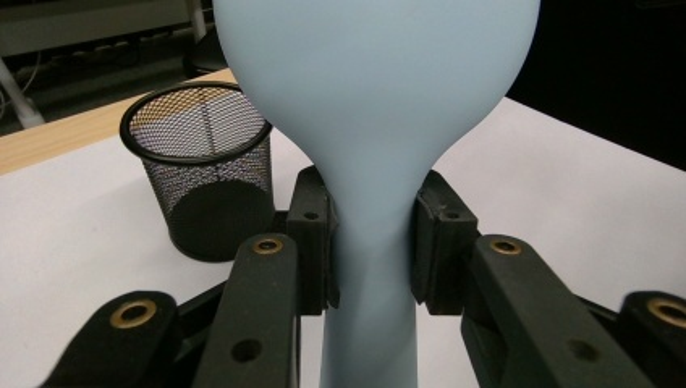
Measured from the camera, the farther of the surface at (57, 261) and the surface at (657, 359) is the surface at (57, 261).
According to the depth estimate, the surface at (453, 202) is 9 cm from the camera.
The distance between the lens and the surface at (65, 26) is 127 cm.
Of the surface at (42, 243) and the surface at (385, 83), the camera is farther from the surface at (42, 243).
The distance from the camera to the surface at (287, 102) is 8 cm.
